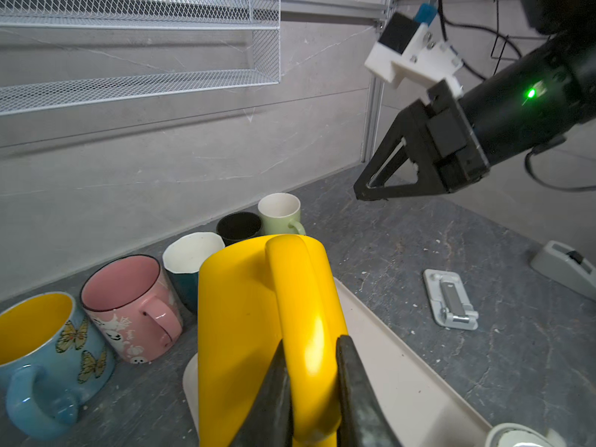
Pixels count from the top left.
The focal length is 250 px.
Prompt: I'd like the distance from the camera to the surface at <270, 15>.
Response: 17.3 inches

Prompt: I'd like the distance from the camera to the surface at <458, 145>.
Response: 6.0 inches

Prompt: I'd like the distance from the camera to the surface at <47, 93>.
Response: 14.3 inches

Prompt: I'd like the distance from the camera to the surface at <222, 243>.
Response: 15.6 inches

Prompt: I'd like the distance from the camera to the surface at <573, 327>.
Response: 15.1 inches

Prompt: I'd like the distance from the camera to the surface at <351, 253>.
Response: 21.1 inches

